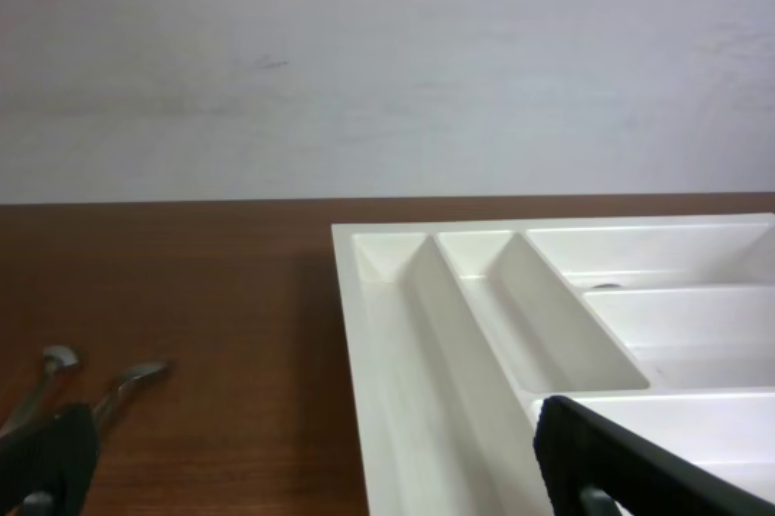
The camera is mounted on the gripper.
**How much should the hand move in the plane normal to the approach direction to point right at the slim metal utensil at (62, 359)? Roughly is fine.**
8 inches to the left; 6 inches down

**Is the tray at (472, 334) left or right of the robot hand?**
Right

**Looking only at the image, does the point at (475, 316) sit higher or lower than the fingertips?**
Higher

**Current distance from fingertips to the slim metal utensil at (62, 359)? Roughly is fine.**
13 inches

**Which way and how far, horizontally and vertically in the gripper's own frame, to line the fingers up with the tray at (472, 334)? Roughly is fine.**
4 inches to the right; 5 inches down

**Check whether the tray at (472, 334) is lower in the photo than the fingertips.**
No

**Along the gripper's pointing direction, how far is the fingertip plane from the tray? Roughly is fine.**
8 inches

